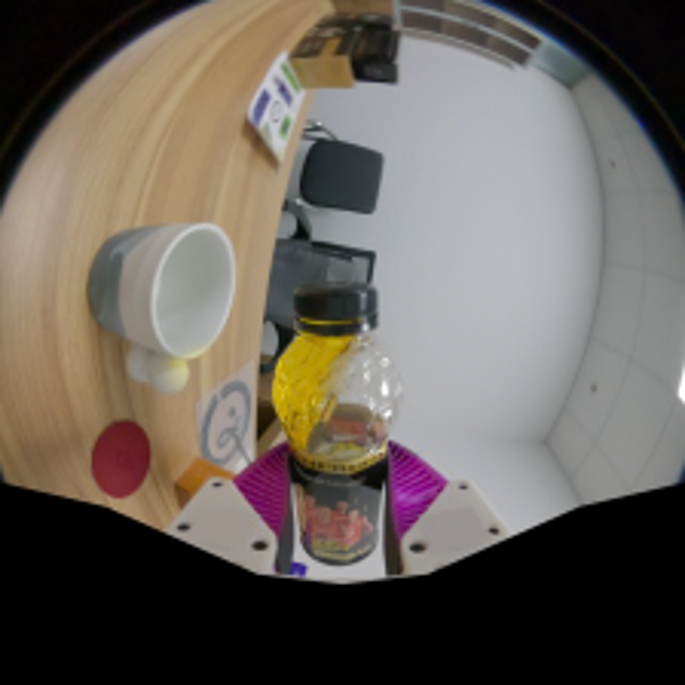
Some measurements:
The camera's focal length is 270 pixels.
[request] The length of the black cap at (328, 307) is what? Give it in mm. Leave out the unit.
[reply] 32
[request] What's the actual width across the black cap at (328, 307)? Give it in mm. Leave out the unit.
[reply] 18
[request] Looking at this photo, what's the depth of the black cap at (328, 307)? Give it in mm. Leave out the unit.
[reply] 96
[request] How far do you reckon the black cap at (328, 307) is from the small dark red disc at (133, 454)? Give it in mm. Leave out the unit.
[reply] 257
